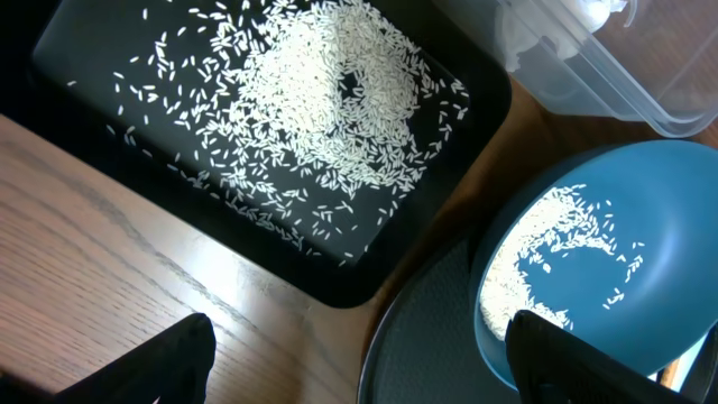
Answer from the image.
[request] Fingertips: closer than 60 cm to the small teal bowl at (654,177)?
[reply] yes
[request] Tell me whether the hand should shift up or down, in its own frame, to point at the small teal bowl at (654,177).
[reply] down
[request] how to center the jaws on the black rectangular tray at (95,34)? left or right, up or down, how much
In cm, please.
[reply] 16.9 left, 6.8 up
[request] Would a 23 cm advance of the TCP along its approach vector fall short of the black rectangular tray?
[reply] no
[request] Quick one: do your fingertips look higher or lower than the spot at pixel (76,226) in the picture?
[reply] lower
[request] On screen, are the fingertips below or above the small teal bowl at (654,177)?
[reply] below
